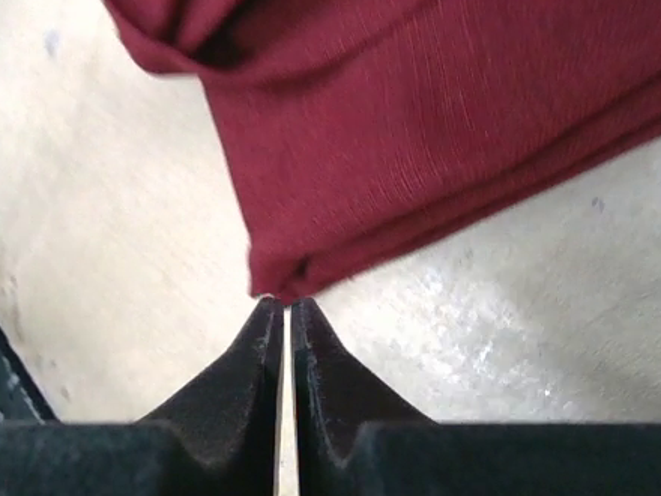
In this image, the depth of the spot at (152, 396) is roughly 28.0 centimetres.
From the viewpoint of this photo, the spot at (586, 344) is 15.5 centimetres away.
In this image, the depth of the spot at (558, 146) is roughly 15.5 centimetres.
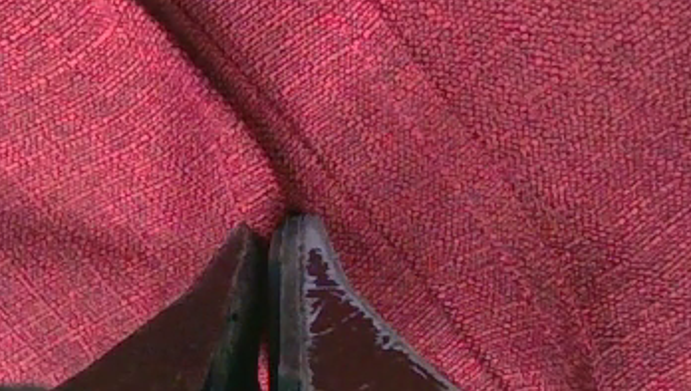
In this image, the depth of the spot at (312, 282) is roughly 11.3 centimetres.
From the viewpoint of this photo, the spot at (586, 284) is 14.8 centimetres away.
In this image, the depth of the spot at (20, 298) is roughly 15.5 centimetres.
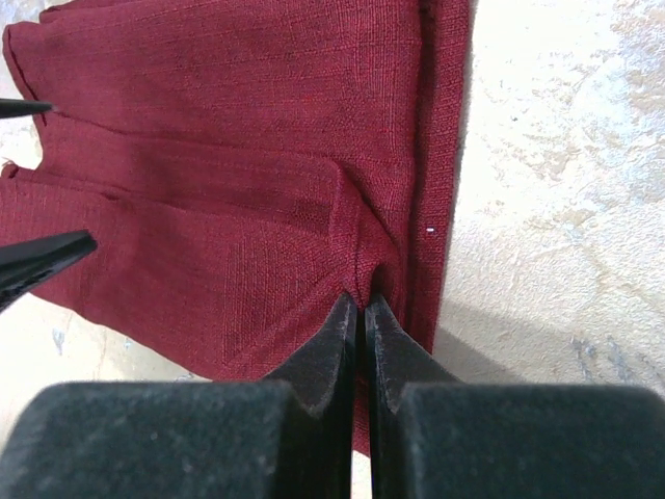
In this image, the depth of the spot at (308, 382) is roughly 7.8 centimetres.
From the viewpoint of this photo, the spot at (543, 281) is 12.5 centimetres away.
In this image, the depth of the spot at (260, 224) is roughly 17.4 centimetres.
